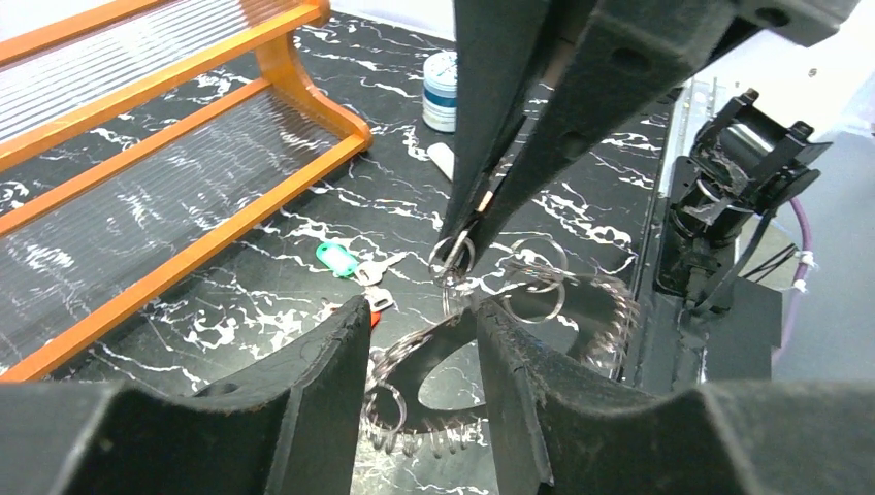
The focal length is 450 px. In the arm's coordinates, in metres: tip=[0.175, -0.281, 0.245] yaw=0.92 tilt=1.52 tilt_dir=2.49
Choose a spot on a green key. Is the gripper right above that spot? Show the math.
Green key: at (335, 257)
Spot straight below the gripper: (414, 458)
Gap right in the image ~ -0.080 m
Gap up in the image ~ 0.179 m
Image right, in the arm's axes = (cos(yaw), sin(yaw)) = (cos(0.92), sin(0.92)) = (0.606, 0.796)
Image up, in the arm's axes = (-sin(yaw), cos(yaw)) = (-0.796, 0.606)
Move = gap right * image right + gap up * image up = -0.080 * (0.606, 0.796) + 0.179 * (-0.796, 0.606) = (-0.191, 0.045) m
Goal = tip + move = (0.175, -0.281) + (-0.191, 0.045) = (-0.016, -0.236) m
Length of the move = sqrt((-0.191)**2 + 0.045**2) = 0.196 m
Lined up (within 0.02 m)? 0.196 >= 0.02, so no
